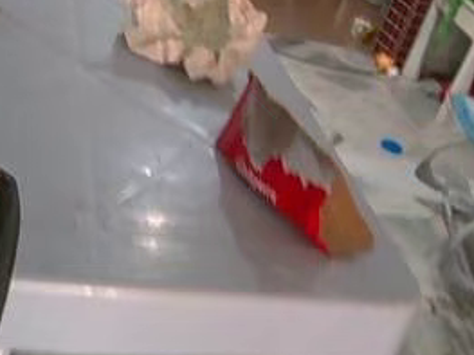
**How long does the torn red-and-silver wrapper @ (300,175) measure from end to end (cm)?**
11.0

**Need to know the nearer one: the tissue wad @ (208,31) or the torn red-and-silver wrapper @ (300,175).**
torn red-and-silver wrapper

